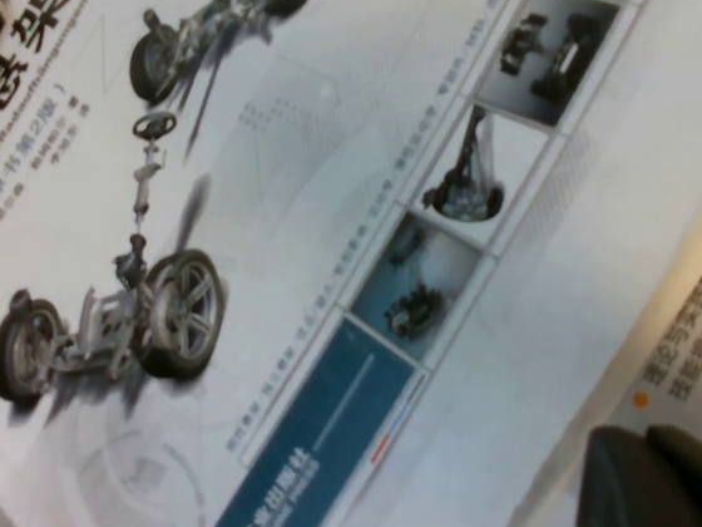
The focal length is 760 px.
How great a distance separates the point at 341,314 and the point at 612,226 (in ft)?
0.190

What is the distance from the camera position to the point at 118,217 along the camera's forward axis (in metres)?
0.205

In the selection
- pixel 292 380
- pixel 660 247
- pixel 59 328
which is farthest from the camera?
pixel 59 328

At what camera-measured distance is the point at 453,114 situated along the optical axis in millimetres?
163

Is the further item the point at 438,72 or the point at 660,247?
the point at 438,72

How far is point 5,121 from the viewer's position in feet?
0.786

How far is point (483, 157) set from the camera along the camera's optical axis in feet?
0.515

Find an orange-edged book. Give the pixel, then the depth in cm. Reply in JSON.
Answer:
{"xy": [691, 364], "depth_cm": 14.2}

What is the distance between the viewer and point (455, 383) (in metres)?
0.149

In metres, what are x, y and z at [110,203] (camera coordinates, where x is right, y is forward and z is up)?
(-0.066, 0.208, 0.016)

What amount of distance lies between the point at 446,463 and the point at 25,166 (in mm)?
158

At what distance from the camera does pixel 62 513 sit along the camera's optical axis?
0.621ft

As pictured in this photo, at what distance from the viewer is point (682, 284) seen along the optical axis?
0.141m

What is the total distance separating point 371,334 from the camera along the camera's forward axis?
0.160m

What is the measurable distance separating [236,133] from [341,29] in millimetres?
36

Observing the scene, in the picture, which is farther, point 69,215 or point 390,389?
point 69,215

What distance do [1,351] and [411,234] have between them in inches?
4.93

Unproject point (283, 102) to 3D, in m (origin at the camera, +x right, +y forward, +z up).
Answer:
(-0.017, 0.188, 0.040)
